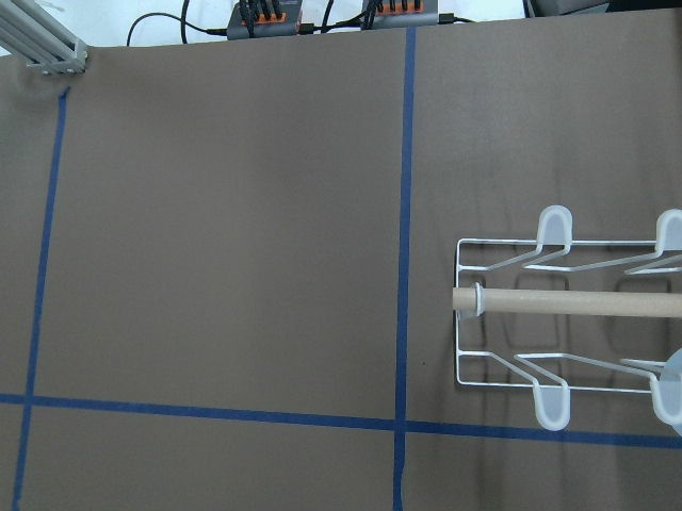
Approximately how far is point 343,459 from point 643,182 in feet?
1.228

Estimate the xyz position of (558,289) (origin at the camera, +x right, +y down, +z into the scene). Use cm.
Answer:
(19.6, 3.2, 44.5)

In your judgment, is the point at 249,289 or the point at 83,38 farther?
the point at 83,38

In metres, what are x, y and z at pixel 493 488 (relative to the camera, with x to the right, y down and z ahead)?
(0.132, 0.205, 0.430)

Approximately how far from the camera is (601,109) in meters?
0.466

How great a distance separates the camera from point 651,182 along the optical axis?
1.468 ft

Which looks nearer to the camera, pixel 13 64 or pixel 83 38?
pixel 13 64

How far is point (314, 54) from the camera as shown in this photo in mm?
526

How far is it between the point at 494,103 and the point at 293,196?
22.0 centimetres

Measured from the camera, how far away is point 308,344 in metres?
0.479

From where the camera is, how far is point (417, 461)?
1.459ft

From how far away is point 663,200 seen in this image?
0.443 m

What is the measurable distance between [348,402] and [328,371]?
35mm

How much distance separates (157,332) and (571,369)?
400mm

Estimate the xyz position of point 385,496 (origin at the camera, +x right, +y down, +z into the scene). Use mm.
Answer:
(39, 219, 445)

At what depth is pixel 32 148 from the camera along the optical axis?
1.872ft

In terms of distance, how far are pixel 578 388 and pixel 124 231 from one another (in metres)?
0.473

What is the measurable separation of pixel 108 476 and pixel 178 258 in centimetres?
22.9

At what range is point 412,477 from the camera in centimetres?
44.3

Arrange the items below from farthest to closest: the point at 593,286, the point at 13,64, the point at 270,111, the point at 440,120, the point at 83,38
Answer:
1. the point at 83,38
2. the point at 13,64
3. the point at 270,111
4. the point at 440,120
5. the point at 593,286

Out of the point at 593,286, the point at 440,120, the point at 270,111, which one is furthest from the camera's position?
the point at 270,111

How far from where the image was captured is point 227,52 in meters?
0.544
